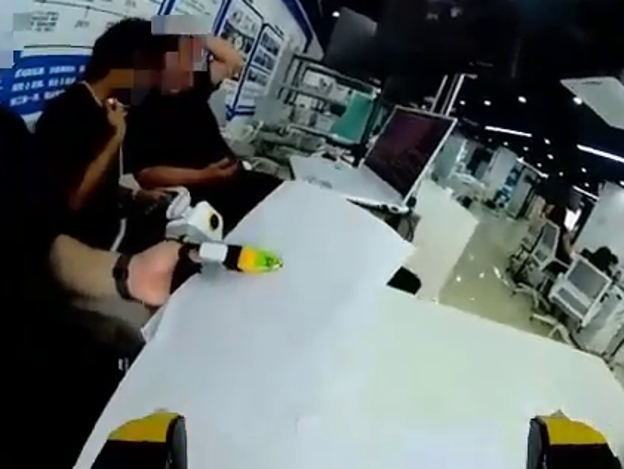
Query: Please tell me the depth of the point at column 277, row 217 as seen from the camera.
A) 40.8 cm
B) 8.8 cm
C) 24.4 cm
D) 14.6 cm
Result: A
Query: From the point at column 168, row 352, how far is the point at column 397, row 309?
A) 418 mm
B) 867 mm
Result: A
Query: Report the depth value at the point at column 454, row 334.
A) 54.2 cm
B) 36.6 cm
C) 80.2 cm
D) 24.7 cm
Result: A
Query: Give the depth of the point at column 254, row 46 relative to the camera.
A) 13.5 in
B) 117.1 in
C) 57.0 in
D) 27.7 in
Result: B
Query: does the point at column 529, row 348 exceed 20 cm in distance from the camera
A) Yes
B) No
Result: A
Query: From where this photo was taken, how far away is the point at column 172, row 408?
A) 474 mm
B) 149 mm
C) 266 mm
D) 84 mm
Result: C
